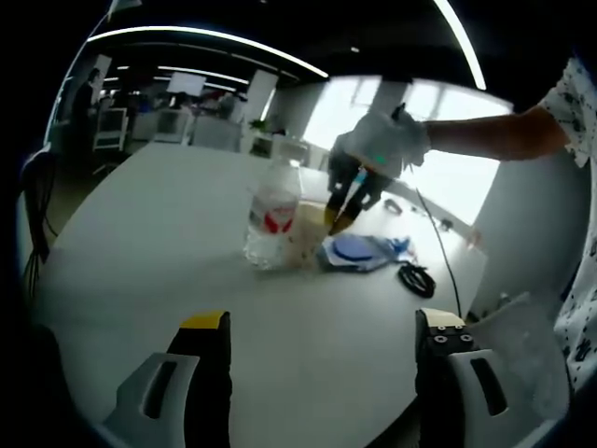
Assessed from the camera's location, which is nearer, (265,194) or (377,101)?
(265,194)

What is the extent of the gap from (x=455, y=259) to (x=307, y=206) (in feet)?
2.62

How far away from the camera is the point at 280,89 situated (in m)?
4.84

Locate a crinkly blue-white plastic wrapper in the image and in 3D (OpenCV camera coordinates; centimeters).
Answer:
(361, 249), at (10.0, 4.7, 43.8)

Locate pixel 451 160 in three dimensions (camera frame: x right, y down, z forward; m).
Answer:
(1.757, -0.897, 2.033)

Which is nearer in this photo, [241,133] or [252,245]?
[252,245]

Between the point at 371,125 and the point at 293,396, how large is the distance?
0.923ft

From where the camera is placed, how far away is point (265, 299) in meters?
0.23

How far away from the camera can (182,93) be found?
72.18 inches

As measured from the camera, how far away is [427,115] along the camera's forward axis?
2218mm

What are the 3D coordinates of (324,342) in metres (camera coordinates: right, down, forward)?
(0.008, 0.131, 0.204)

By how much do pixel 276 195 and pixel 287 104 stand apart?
5.89m

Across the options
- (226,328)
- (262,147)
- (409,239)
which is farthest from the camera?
(262,147)

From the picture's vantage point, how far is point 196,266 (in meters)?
0.23

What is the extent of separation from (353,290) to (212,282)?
0.22m

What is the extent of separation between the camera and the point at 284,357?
0.17 metres

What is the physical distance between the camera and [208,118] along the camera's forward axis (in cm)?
124.1

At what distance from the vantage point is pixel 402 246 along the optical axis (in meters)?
0.53
